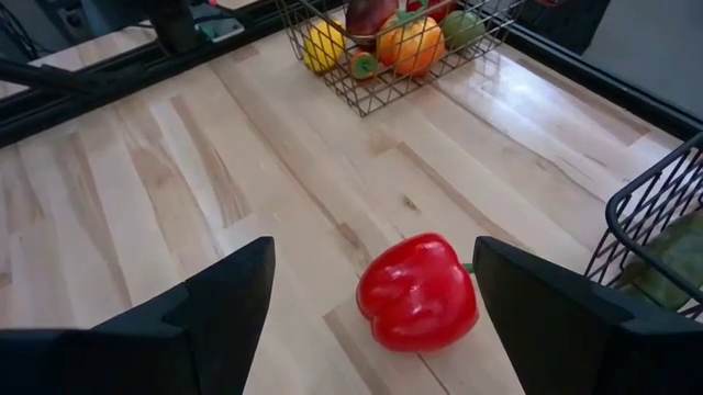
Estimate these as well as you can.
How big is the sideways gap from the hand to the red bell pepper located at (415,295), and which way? Roughly 3.2 centimetres right for the red bell pepper located at (415,295).
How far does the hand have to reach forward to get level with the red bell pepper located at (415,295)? Roughly 9.6 centimetres.
